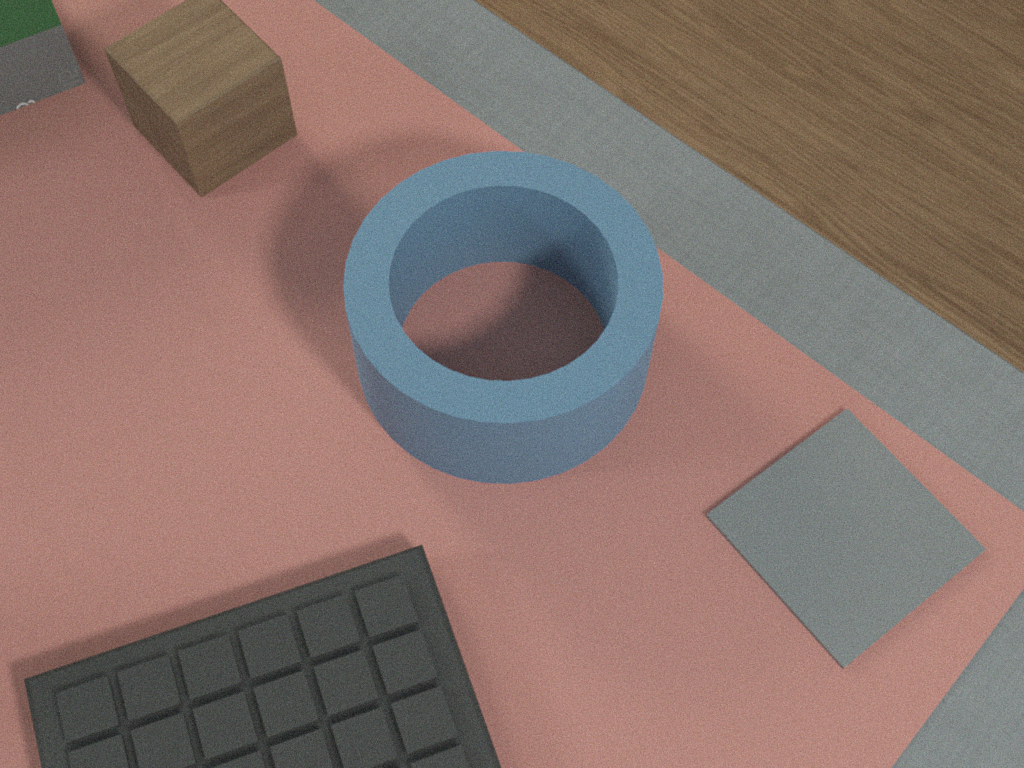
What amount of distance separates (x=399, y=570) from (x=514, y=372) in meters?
0.089

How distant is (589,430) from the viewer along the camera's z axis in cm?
43.4

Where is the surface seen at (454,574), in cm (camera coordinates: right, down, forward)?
(-1.9, 6.3, 43.7)

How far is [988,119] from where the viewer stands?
159.1 centimetres

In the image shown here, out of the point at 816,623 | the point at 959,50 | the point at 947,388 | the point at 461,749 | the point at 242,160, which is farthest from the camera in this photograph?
the point at 959,50

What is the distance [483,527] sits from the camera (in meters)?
0.445

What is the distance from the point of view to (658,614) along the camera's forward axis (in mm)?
431

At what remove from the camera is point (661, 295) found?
432mm

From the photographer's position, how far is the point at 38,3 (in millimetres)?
488

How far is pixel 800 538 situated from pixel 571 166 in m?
0.149

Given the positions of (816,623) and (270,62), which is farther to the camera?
(270,62)

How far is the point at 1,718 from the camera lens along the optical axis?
413 millimetres

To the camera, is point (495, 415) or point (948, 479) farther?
point (948, 479)

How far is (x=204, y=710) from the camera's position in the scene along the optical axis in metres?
0.398

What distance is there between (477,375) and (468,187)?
68 mm

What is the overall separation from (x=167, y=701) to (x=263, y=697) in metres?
0.029

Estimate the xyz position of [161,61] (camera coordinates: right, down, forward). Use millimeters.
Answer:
(-128, -117, 478)

